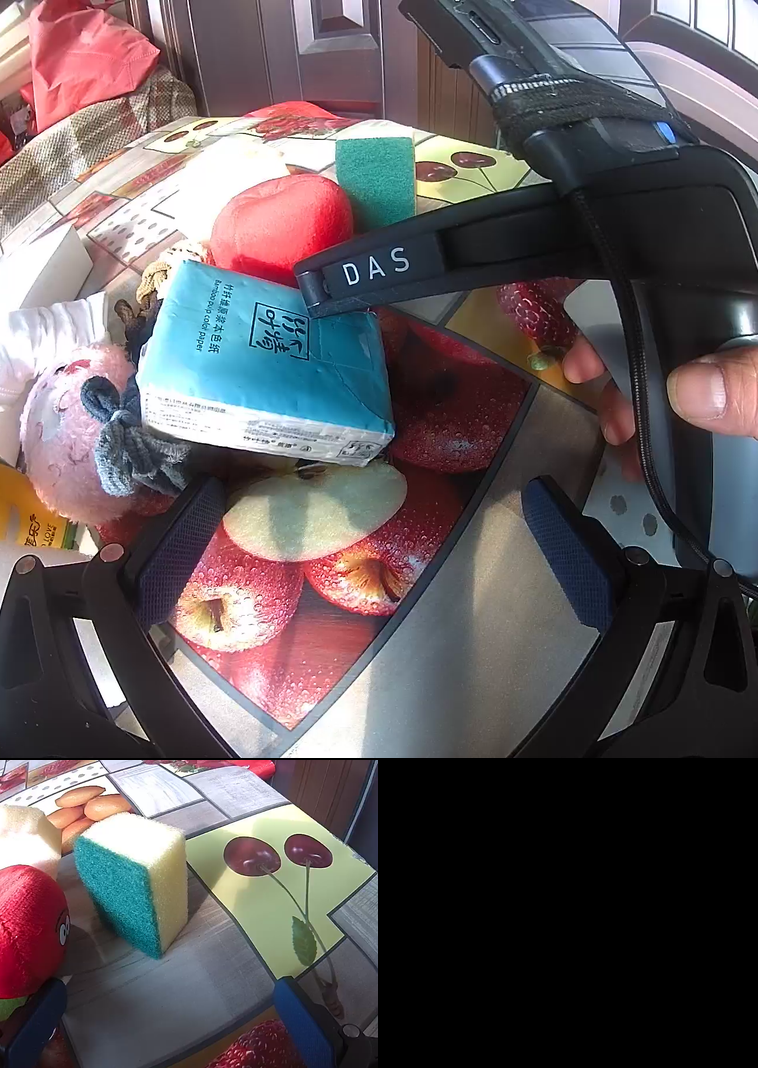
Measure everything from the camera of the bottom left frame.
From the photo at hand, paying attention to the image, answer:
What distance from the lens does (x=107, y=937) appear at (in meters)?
0.127

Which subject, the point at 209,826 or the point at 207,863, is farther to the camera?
the point at 209,826

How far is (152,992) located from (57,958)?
47 millimetres

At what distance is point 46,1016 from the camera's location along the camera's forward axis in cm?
8.0

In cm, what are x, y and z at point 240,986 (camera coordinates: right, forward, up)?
(2.5, 11.4, -3.5)

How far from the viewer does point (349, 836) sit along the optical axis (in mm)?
282

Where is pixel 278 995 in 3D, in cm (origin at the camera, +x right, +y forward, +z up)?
(4.1, 10.3, -3.7)

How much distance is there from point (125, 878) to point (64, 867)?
0.329 ft

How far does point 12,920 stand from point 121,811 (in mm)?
149

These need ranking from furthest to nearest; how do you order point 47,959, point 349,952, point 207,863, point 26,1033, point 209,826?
point 209,826 > point 207,863 > point 349,952 > point 47,959 > point 26,1033

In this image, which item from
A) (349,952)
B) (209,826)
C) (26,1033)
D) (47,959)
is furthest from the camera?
(209,826)

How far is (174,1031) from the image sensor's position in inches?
4.01

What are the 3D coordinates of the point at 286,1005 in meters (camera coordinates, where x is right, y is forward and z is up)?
(0.042, 0.094, -0.038)

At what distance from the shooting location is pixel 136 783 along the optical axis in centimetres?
22.3

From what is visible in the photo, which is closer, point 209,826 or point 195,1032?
point 195,1032

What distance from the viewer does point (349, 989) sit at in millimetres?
109

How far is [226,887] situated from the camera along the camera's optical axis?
0.148m

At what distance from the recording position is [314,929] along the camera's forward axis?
130mm

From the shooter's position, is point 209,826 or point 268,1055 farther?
point 209,826

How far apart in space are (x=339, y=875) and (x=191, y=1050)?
0.483ft

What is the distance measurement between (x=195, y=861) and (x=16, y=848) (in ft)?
0.357

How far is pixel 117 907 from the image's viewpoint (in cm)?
10.4

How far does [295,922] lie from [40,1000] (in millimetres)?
133
